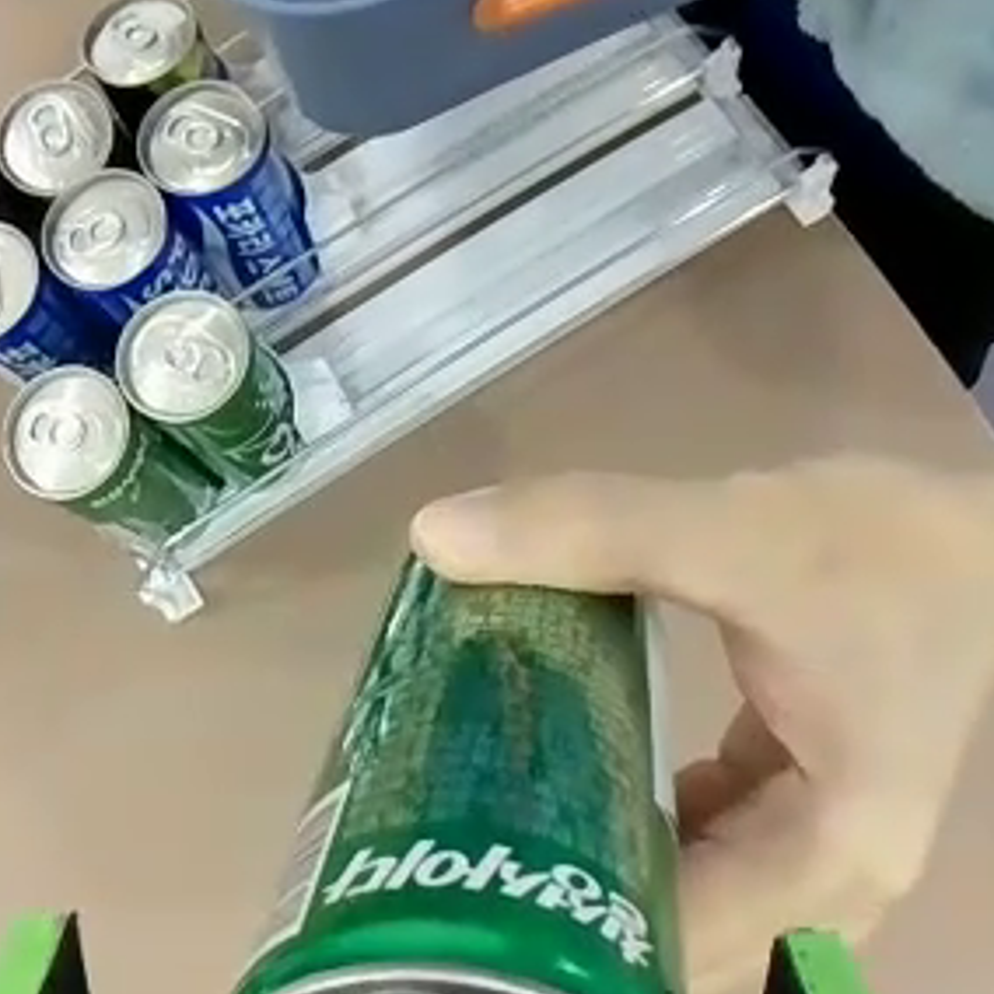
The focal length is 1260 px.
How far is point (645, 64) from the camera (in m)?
0.59
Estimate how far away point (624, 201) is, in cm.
58.5
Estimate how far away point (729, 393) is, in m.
0.57
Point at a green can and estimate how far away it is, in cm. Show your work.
Pixel: (75, 446)
Edge pixels: (63, 504), (138, 425)
Span in pixels = sqrt((138 - 63)^2 + (504 - 425)^2) = 109 px
Real span: about 4.1 cm
Depth = focal length * real span / span in pixels = 1260 * 4.1 / 109 = 47.4 cm
